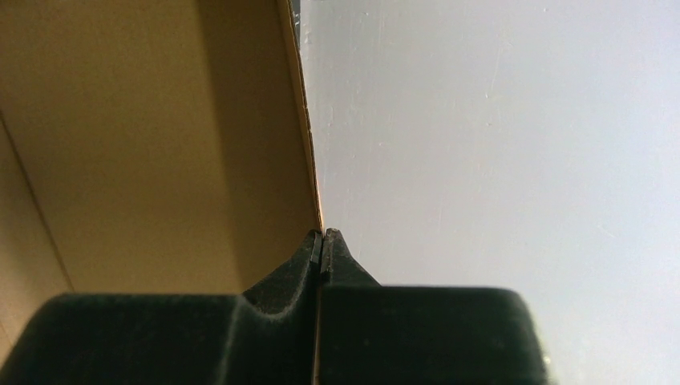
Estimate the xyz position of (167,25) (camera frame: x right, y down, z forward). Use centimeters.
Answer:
(-8.0, -7.9, 15.9)

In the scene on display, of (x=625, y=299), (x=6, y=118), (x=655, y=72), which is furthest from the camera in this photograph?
(x=625, y=299)

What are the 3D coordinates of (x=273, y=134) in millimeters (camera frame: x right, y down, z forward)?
(-31, -29, 164)

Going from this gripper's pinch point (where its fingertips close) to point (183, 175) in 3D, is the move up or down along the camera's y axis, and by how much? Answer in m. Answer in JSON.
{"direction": "up", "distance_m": 0.028}

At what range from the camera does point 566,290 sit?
567 mm

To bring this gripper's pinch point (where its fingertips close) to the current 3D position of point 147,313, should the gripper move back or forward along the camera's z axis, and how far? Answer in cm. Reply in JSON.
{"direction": "back", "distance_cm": 11.8}

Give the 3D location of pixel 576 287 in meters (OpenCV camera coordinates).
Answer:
(0.386, 0.149, 0.562)

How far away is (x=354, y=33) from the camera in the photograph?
0.522 m

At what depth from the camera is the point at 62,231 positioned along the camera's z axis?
17.1cm

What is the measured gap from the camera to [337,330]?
3.1 cm

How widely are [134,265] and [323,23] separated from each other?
1.523 feet

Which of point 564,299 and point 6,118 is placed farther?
point 564,299

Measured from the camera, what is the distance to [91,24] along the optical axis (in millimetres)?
156

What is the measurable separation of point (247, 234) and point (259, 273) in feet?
0.067

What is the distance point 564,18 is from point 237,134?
0.504m

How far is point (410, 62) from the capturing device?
0.517m

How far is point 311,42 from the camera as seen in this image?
536 mm

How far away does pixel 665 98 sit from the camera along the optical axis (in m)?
0.468

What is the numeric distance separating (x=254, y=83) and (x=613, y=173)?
558 millimetres

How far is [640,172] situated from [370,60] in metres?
0.426

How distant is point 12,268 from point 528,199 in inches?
22.98

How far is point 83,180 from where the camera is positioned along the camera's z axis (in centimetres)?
17.0

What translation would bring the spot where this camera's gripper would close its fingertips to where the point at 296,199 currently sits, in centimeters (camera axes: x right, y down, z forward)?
(-1.3, -1.6, 1.4)

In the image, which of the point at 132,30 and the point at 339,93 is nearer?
the point at 132,30

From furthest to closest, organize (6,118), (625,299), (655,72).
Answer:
(625,299) > (655,72) > (6,118)

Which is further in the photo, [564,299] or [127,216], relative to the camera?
[564,299]

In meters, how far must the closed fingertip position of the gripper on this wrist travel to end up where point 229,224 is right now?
0.051
